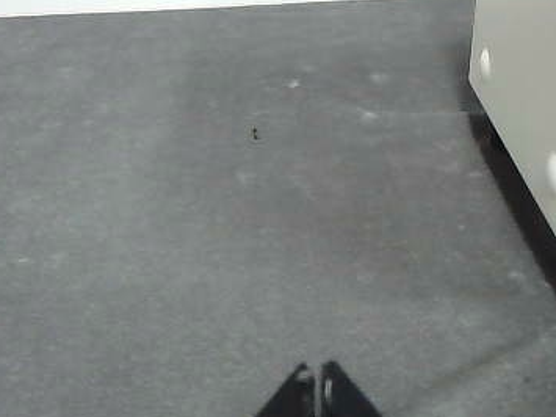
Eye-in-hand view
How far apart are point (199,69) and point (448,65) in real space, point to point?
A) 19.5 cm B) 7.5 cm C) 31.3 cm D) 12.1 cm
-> A) 19.5 cm
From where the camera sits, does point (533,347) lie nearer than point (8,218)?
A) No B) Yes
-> B) Yes
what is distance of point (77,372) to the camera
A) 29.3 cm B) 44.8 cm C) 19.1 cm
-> A) 29.3 cm
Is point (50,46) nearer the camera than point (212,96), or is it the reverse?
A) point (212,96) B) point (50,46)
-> A) point (212,96)
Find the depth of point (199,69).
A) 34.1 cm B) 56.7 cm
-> B) 56.7 cm
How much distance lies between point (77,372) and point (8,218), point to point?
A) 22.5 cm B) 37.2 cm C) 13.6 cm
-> C) 13.6 cm
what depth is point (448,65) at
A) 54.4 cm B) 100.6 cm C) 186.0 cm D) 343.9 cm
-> A) 54.4 cm
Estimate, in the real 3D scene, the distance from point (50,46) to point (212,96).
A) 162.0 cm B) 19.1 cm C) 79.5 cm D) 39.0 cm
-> B) 19.1 cm
